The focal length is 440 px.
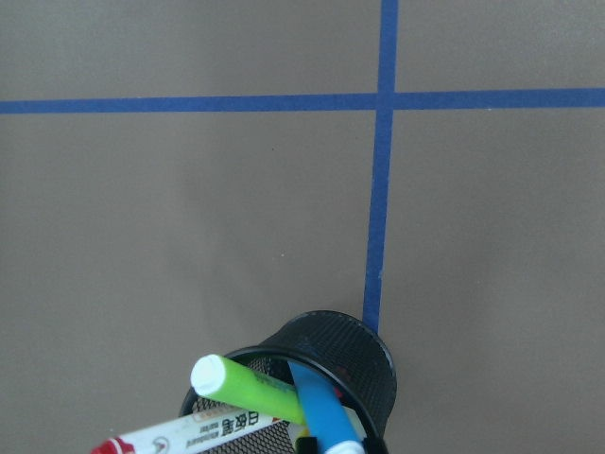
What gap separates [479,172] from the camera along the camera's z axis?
243mm

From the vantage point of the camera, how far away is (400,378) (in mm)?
257

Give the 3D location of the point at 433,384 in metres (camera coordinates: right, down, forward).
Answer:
(0.076, 0.092, 0.252)

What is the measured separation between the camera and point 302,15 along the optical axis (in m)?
0.272

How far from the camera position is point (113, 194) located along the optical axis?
314 mm

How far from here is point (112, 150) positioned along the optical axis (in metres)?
0.314

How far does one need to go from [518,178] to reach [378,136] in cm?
8.0

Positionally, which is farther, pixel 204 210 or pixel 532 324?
pixel 204 210

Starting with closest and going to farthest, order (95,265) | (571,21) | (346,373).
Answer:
(346,373) < (571,21) < (95,265)

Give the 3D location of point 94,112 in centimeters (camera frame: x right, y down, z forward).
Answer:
(-15.2, -8.3, 31.8)

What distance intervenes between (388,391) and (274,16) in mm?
235

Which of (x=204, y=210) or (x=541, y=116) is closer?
(x=541, y=116)

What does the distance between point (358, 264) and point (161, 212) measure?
5.57 inches

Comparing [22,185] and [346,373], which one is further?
[22,185]

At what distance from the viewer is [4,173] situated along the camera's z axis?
344 millimetres

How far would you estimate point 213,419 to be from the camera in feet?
0.607

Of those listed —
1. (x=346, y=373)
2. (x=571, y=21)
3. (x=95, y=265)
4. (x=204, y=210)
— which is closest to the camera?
(x=346, y=373)

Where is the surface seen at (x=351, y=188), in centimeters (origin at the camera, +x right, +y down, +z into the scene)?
(2.9, -2.2, 26.4)

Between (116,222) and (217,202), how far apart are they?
0.268 feet

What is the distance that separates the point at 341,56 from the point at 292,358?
0.181 metres

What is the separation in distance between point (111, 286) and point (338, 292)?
0.168 meters

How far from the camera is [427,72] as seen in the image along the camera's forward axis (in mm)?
251

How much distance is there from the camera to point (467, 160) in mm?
245
